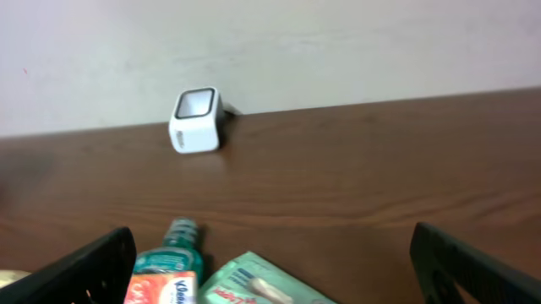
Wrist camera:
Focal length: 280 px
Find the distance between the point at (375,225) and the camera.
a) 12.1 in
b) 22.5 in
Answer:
a
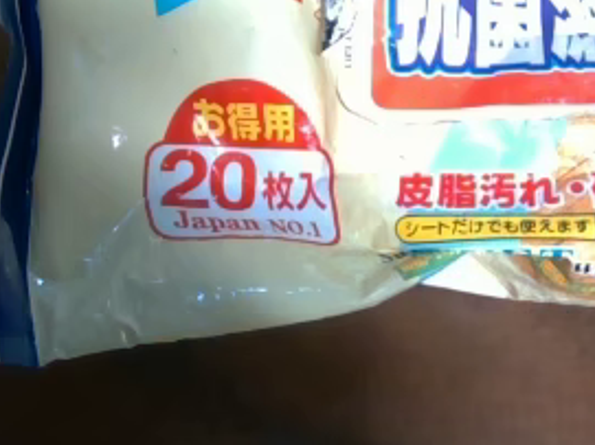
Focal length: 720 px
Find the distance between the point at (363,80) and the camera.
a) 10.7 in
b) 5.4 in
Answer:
b
